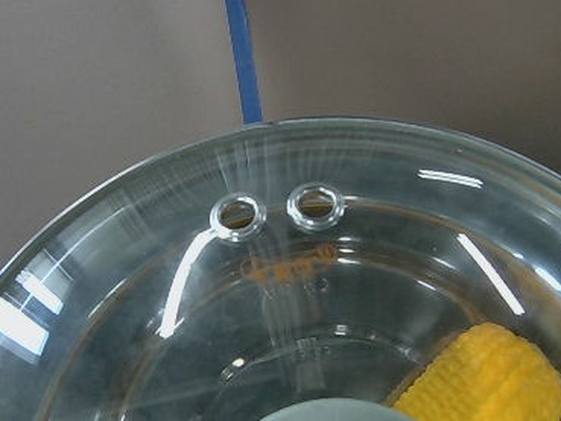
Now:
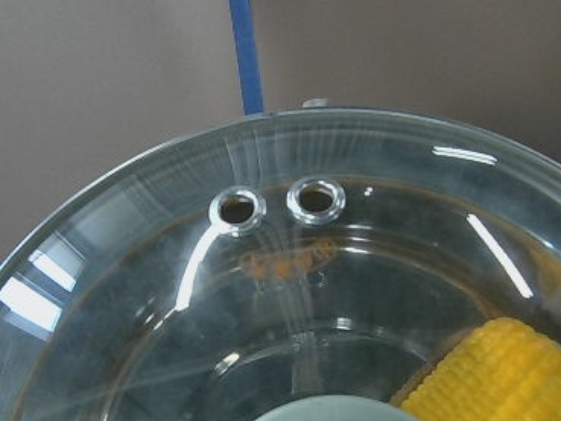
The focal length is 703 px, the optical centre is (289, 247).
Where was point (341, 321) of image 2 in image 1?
[339, 327]
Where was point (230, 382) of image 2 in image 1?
[236, 385]
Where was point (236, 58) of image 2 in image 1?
[236, 79]
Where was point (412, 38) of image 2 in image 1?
[403, 57]
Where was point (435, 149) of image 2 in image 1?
[419, 172]
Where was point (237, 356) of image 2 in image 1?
[242, 361]
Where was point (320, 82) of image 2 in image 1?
[316, 101]
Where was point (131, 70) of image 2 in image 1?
[138, 92]
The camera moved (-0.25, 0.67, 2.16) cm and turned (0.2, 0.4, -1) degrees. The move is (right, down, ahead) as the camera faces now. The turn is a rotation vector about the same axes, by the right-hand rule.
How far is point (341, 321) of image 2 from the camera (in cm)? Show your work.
In image 1: (339, 327)
Lens distortion: small
With the camera's turn undone = (339, 327) rotated by (-0.2, -0.4, 1) degrees = (333, 330)
Shift in y = 330 − 321 = 9 px, too small to triangulate
Depth by eye ≈ 26.9 cm
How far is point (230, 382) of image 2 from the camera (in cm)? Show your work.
In image 1: (236, 385)
Lens distortion: small
With the camera's turn undone = (236, 385) rotated by (-0.2, -0.4, 1) degrees = (229, 387)
Shift in y = 387 − 382 = 5 px, too small to triangulate
Depth by eye ≈ 26.5 cm
